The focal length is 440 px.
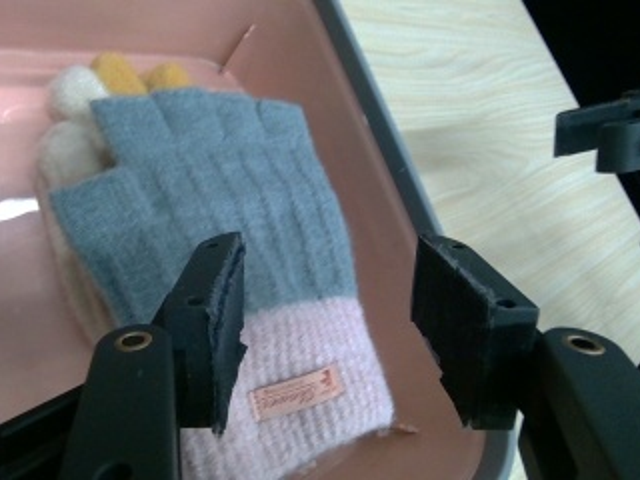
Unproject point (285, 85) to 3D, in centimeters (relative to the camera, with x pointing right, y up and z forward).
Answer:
(-2.1, 9.0, 25.0)

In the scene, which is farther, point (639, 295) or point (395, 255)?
point (639, 295)

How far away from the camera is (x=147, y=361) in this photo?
0.06 m

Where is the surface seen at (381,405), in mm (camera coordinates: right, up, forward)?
(22, -60, 158)

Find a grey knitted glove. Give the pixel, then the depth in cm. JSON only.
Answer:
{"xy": [209, 189], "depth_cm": 15.8}

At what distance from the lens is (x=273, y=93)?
25.9 centimetres

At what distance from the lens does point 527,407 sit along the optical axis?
7.5 centimetres

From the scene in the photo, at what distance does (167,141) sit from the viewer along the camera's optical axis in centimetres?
16.4

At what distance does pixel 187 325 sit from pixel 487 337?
0.05m

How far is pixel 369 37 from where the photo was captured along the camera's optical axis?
389 millimetres

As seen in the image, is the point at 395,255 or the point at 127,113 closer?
the point at 127,113

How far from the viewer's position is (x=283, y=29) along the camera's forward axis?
0.24 m

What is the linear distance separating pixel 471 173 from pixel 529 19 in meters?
0.36

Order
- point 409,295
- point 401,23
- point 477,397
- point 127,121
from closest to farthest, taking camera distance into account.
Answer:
point 477,397 < point 127,121 < point 409,295 < point 401,23

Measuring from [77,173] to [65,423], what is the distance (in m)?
0.13

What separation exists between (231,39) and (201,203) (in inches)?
5.80

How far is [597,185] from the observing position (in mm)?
558

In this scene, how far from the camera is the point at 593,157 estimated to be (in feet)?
1.91
